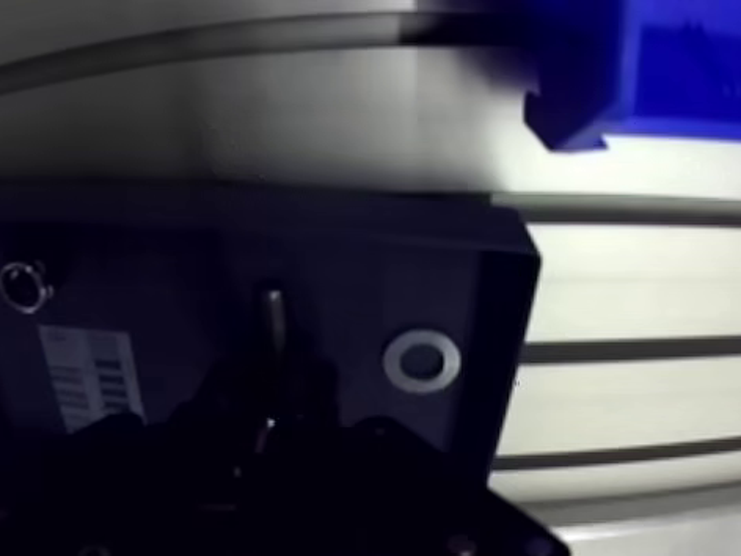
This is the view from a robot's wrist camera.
Q: Check whether the washer at column 430, row 340 measures more than 1 cm from side to side. Yes or no?
A: yes
